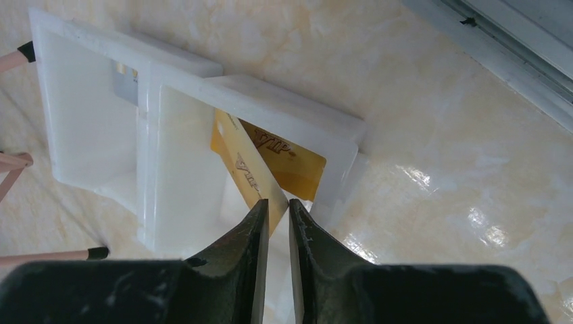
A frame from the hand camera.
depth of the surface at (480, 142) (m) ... 0.165
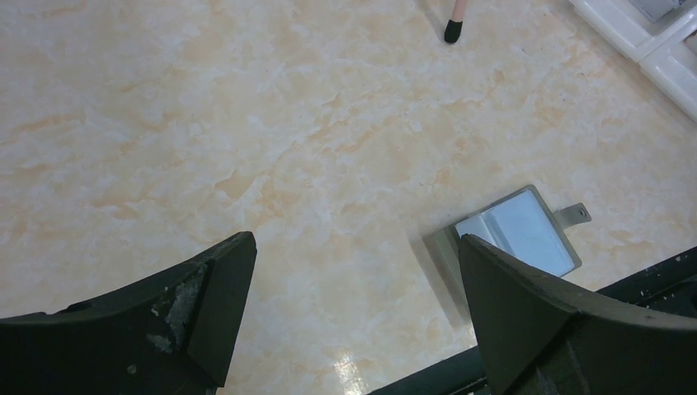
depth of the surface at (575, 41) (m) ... 0.478
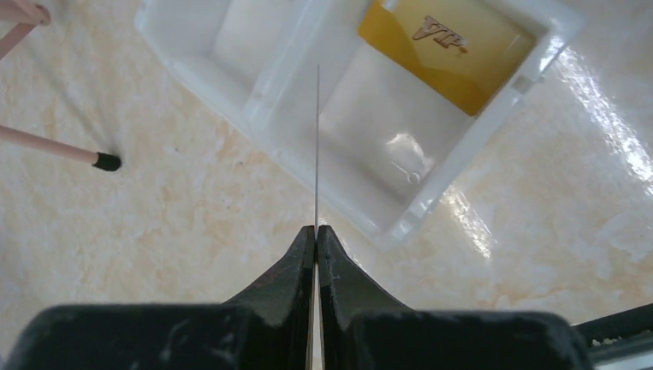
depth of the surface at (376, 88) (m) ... 0.277
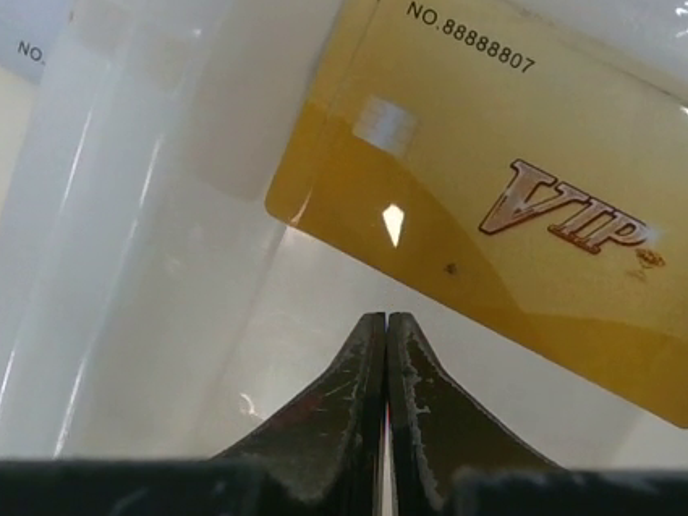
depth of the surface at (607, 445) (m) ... 0.168
